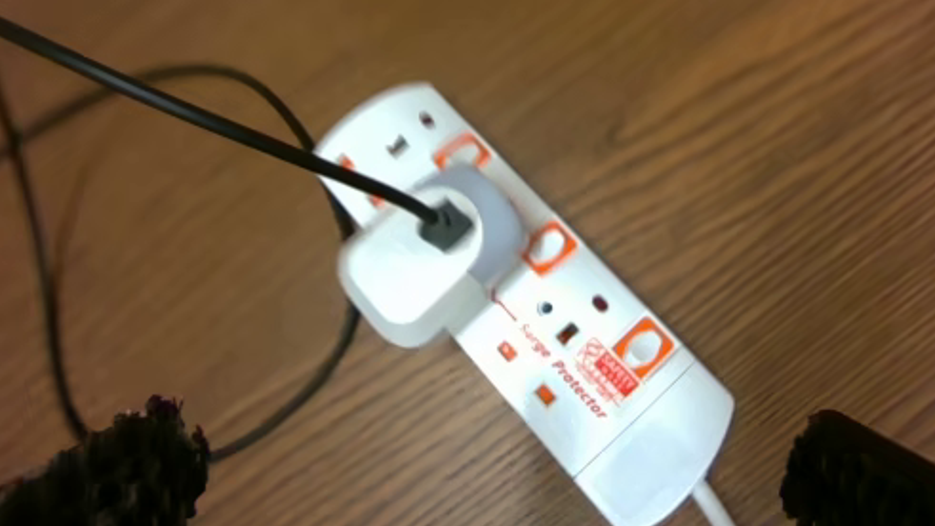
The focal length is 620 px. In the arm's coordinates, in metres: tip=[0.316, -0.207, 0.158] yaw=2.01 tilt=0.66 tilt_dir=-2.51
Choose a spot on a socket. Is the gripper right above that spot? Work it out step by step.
Socket: pixel (610, 387)
Going straight down, the gripper lands at: (562, 387)
Gap right in the picture ~ 0.019 m
Gap up in the picture ~ 0.000 m
Picture right, in the arm's axes = (cos(yaw), sin(yaw)) = (cos(2.01), sin(2.01)) = (-0.425, 0.905)
Picture up, in the arm's axes = (-sin(yaw), cos(yaw)) = (-0.905, -0.425)
Move = gap right * picture right + gap up * picture up = 0.019 * (-0.425, 0.905) + 0.000 * (-0.905, -0.425) = (-0.008, 0.017) m
Goal = tip + move = (0.316, -0.207) + (-0.008, 0.017) = (0.308, -0.190) m
Length of the move = sqrt((-0.008)**2 + 0.017**2) = 0.019 m
Lined up (within 0.02 m)? 0.019 < 0.02, so yes
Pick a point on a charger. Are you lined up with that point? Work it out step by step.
Charger: pixel (168, 101)
Going straight down, the gripper lands at: (562, 387)
Gap right in the picture ~ -0.090 m
Gap up in the picture ~ 0.074 m
Picture right, in the arm's axes = (cos(yaw), sin(yaw)) = (cos(2.01), sin(2.01)) = (-0.425, 0.905)
Picture up, in the arm's axes = (-sin(yaw), cos(yaw)) = (-0.905, -0.425)
Move = gap right * picture right + gap up * picture up = -0.090 * (-0.425, 0.905) + 0.074 * (-0.905, -0.425) = (-0.029, -0.113) m
Goal = tip + move = (0.316, -0.207) + (-0.029, -0.113) = (0.287, -0.320) m
Length of the move = sqrt((-0.029)**2 + (-0.113)**2) = 0.117 m
Lined up (within 0.02 m)? 0.117 >= 0.02, so no
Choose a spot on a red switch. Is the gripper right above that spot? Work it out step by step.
Red switch: pixel (551, 246)
Going straight down, the gripper lands at: (562, 387)
Gap right in the picture ~ -0.004 m
Gap up in the picture ~ 0.056 m
Picture right, in the arm's axes = (cos(yaw), sin(yaw)) = (cos(2.01), sin(2.01)) = (-0.425, 0.905)
Picture up, in the arm's axes = (-sin(yaw), cos(yaw)) = (-0.905, -0.425)
Move = gap right * picture right + gap up * picture up = -0.004 * (-0.425, 0.905) + 0.056 * (-0.905, -0.425) = (-0.049, -0.027) m
Goal = tip + move = (0.316, -0.207) + (-0.049, -0.027) = (0.267, -0.234) m
Length of the move = sqrt((-0.049)**2 + (-0.027)**2) = 0.056 m
Lined up (within 0.02 m)? 0.056 >= 0.02, so no
